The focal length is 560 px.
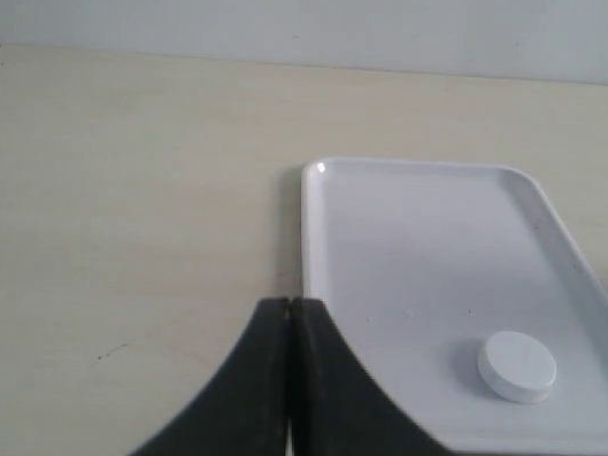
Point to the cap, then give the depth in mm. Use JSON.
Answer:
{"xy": [516, 365], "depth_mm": 323}

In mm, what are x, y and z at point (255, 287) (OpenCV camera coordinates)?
(-32, 40, 379)

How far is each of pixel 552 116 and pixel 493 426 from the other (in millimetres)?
411

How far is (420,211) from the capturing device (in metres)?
0.456

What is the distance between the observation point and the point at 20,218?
0.422 meters

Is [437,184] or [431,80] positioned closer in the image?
[437,184]

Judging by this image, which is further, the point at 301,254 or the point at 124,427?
the point at 301,254

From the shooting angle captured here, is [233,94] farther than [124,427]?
Yes

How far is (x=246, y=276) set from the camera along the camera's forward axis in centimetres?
38.6

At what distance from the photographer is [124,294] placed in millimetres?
367

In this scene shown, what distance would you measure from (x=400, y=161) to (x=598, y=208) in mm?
165

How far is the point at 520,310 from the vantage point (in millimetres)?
376

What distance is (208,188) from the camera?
46.4cm

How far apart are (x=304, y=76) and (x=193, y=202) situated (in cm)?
28.2

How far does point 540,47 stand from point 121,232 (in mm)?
527

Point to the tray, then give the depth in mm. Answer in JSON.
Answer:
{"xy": [431, 252], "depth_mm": 417}

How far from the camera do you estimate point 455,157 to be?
53.2cm

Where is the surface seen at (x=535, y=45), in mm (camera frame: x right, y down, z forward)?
(270, -214, 662)

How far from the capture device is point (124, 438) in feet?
0.957
